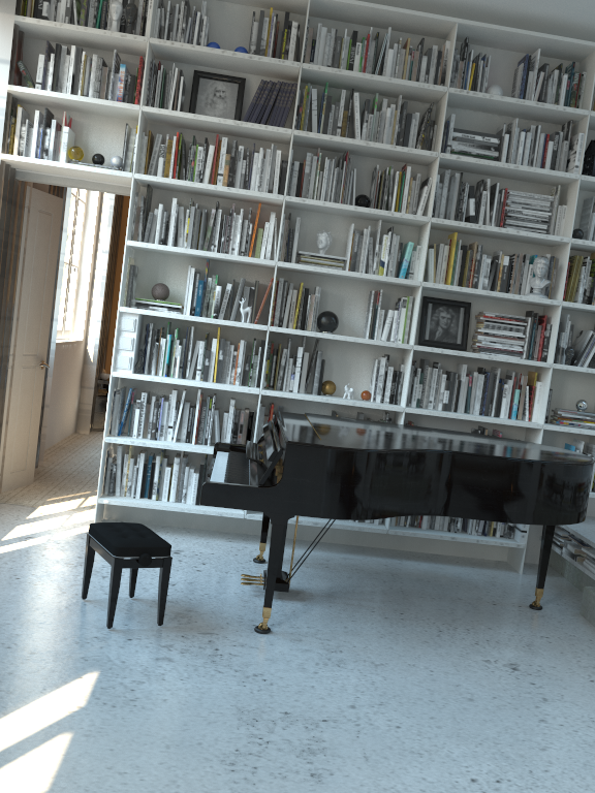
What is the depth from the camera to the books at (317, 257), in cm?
540.6
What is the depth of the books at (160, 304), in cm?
532.4
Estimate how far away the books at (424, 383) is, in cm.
555.1
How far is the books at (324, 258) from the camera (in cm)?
540.4
